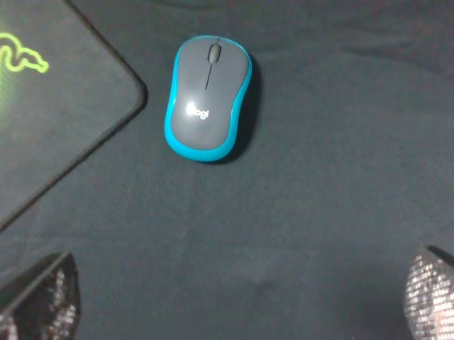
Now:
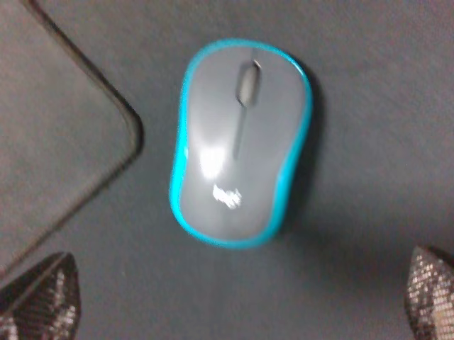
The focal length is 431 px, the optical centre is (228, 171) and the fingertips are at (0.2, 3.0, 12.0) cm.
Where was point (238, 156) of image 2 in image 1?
[207, 88]
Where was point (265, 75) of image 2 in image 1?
[224, 50]
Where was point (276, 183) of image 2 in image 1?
[232, 109]
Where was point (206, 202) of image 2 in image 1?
[187, 118]
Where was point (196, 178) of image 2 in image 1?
[181, 104]
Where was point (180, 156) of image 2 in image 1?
[172, 96]
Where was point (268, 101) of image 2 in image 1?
[226, 64]
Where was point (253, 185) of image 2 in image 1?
[217, 107]
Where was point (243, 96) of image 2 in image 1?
[211, 57]
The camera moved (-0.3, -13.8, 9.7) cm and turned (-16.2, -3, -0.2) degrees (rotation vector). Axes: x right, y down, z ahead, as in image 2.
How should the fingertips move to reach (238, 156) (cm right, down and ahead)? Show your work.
In image 1: (207, 88)
Lens distortion: small
Without the rotation = (207, 88) rotated by (16.2, 3, 0.2) degrees = (229, -49)
Parallax in y = -49 - 156 = -205 px
Pixels from centre = -49 - 171 = -220 px
Depth = (focal length · move down - pixels from centre · move ahead) / parallax = (431 · (-13.8) - (-220) · 9.7) / (-205) = (-5947.8 - (-2134)) / (-205) = -3813.8 / (-205) = 18.6 cm
Right of the camera = (x - centre x) · depth / focal length = (238 - 228) · 18.6 / 431 = 0.4 cm
Down from the camera = (y - centre y) · depth / focal length = (156 - 171) · 18.6 / 431 = -0.6 cm
From the fingertips = (right, down, depth) - fingertips = (0.4, -0.6, 18.6) - (0.2, 3.0, 12.0) = (0.2, -3.6, 6.6) cm
Would closing now pinch that exact spot? no
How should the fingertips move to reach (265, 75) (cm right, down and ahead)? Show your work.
In image 1: (224, 50)
Lens distortion: small
Without the rotation = (224, 50) rotated by (16.2, 3, 0.2) degrees = (248, -97)
Parallax in y = -97 - 75 = -172 px
Pixels from centre = -97 - 171 = -268 px
Depth = (focal length · move down - pixels from centre · move ahead) / parallax = (431 · (-13.8) - (-268) · 9.7) / (-172) = (-5947.8 - (-2599.6)) / (-172) = -3348.2 / (-172) = 19.5 cm
Right of the camera = (x - centre x) · depth / focal length = (265 - 228) · 19.5 / 431 = 1.7 cm
Down from the camera = (y - centre y) · depth / focal length = (75 - 171) · 19.5 / 431 = -4.3 cm
From the fingertips = (right, down, depth) - fingertips = (1.7, -4.3, 19.5) - (0.2, 3.0, 12.0) = (1.5, -7.3, 7.5) cm
Would closing now pinch that exact spot? no
